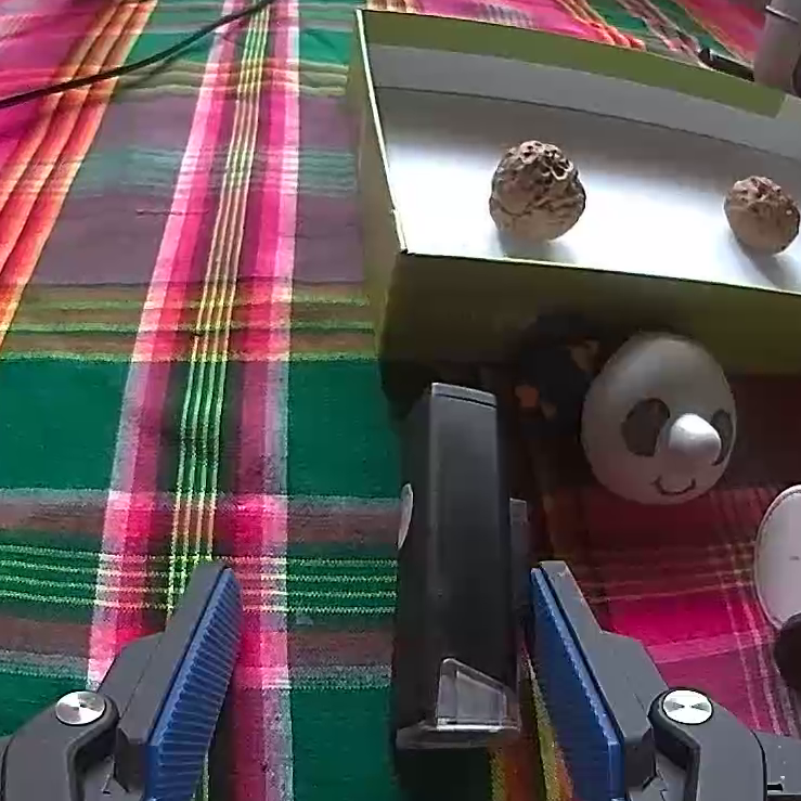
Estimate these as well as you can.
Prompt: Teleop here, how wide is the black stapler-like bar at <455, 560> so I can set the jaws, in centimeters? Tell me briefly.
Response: The black stapler-like bar at <455, 560> is approximately 2.4 centimeters in width.

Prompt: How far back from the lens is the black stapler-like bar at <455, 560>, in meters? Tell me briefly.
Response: The camera is separated from the black stapler-like bar at <455, 560> by 0.109 meters.

